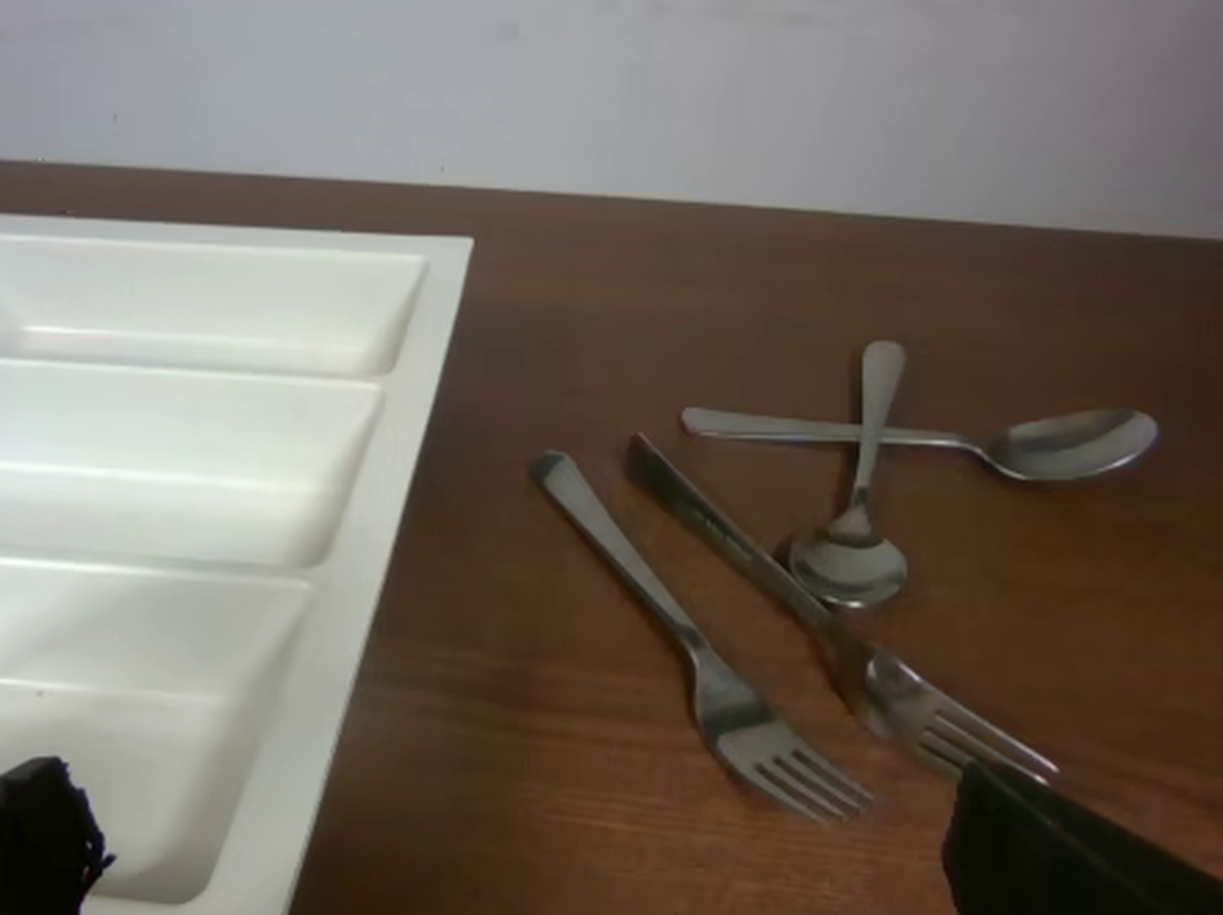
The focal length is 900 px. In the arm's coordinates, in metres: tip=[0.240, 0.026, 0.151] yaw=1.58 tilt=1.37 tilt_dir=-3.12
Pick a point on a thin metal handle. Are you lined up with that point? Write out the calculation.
Thin metal handle: at (558, 478)
Going straight down, the gripper lands: below the picture
Error right in the picture ≈ 0.011 m
Error up in the picture ≈ 0.242 m
Picture right, in the arm's axes = (cos(yaw), sin(yaw)) = (cos(1.58), sin(1.58)) = (-0.009, 1.000)
Picture up, in the arm's axes = (-sin(yaw), cos(yaw)) = (-1.000, -0.009)
Move = error right × picture right + error up × picture up = 0.011 × (-0.009, 1.000) + 0.242 × (-1.000, -0.009) = (-0.242, 0.009) m
New position = tip + move = (0.240, 0.026) + (-0.242, 0.009) = (-0.002, 0.035) m
Distance to move = √((-0.242)² + 0.009²) = 0.242 m
Lined up (within 0.02 m)? 0.242 ≥ 0.02, so no
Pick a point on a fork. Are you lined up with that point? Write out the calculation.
Fork: at (775, 761)
Going straight down, the gripper lands: below the picture
Error right in the picture ≈ 0.072 m
Error up in the picture ≈ 0.112 m
Picture right, in the arm's axes = (cos(yaw), sin(yaw)) = (cos(1.58), sin(1.58)) = (-0.009, 1.000)
Picture up, in the arm's axes = (-sin(yaw), cos(yaw)) = (-1.000, -0.009)
Move = error right × picture right + error up × picture up = 0.072 × (-0.009, 1.000) + 0.112 × (-1.000, -0.009) = (-0.113, 0.071) m
New position = tip + move = (0.240, 0.026) + (-0.113, 0.071) = (0.127, 0.097) m
Distance to move = √((-0.113)² + 0.071²) = 0.133 m
Lined up (within 0.02 m)? 0.133 ≥ 0.02, so no
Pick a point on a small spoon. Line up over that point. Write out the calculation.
Small spoon: at (847, 564)
Going straight down, the gripper lands: below the picture
Error right in the picture ≈ 0.114 m
Error up in the picture ≈ 0.189 m
Picture right, in the arm's axes = (cos(yaw), sin(yaw)) = (cos(1.58), sin(1.58)) = (-0.009, 1.000)
Picture up, in the arm's axes = (-sin(yaw), cos(yaw)) = (-1.000, -0.009)
Move = error right × picture right + error up × picture up = 0.114 × (-0.009, 1.000) + 0.189 × (-1.000, -0.009) = (-0.190, 0.112) m
New position = tip + move = (0.240, 0.026) + (-0.190, 0.112) = (0.050, 0.138) m
Distance to move = √((-0.190)² + 0.112²) = 0.221 m
Lined up to begin with (within 0.02 m)? 0.221 ≥ 0.02, so no
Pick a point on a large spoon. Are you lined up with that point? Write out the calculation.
Large spoon: at (1069, 447)
Going straight down, the gripper lands: below the picture
Error right in the picture ≈ 0.219 m
Error up in the picture ≈ 0.246 m
Picture right, in the arm's axes = (cos(yaw), sin(yaw)) = (cos(1.58), sin(1.58)) = (-0.009, 1.000)
Picture up, in the arm's axes = (-sin(yaw), cos(yaw)) = (-1.000, -0.009)
Move = error right × picture right + error up × picture up = 0.219 × (-0.009, 1.000) + 0.246 × (-1.000, -0.009) = (-0.248, 0.217) m
New position = tip + move = (0.240, 0.026) + (-0.248, 0.217) = (-0.008, 0.243) m
Distance to move = √((-0.248)² + 0.217²) = 0.330 m
Lined up (within 0.02 m)? 0.330 ≥ 0.02, so no
